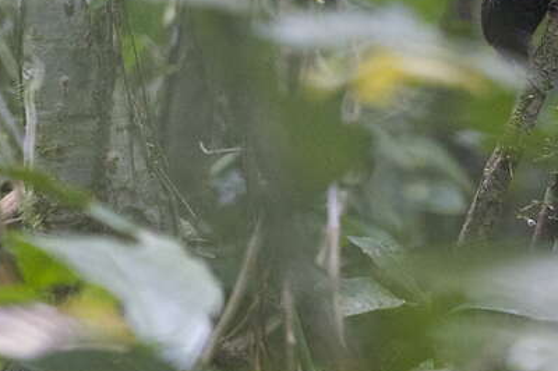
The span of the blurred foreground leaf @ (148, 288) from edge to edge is 0.07 meters.
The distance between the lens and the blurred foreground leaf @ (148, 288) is 1.31 meters.
